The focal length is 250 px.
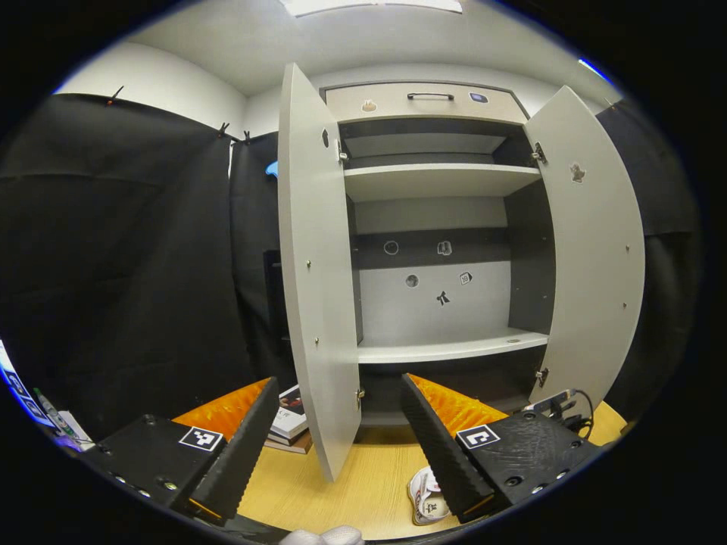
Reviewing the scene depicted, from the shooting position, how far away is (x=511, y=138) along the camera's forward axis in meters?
0.478

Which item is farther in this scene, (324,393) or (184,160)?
(184,160)

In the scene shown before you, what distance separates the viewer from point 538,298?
503 mm

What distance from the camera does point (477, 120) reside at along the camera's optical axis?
42.1 cm

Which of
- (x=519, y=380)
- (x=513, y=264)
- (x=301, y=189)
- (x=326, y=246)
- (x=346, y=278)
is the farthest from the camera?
(x=513, y=264)

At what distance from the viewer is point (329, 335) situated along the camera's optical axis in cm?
29.7

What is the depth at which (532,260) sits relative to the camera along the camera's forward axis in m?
0.529

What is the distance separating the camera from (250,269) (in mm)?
983

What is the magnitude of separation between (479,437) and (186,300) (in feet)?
3.066

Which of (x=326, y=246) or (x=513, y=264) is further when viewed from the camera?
(x=513, y=264)

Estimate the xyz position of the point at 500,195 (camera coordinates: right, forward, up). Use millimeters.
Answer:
(442, 647, 276)

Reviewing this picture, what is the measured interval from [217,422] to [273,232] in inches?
39.36

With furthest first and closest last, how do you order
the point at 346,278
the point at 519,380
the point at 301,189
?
the point at 519,380
the point at 346,278
the point at 301,189

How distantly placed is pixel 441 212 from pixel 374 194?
0.219m

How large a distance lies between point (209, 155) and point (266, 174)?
11.87 inches

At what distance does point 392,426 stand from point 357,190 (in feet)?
2.144

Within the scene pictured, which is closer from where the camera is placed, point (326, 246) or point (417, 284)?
point (326, 246)

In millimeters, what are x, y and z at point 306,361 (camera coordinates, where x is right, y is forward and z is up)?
(-55, 219, -100)

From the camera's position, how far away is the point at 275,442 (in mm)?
458

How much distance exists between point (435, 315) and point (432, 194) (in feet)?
1.360

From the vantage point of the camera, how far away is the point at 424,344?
1.928ft

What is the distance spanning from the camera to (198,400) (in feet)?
2.108

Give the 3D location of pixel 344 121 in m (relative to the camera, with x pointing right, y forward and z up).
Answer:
(-0.036, 0.443, 0.385)
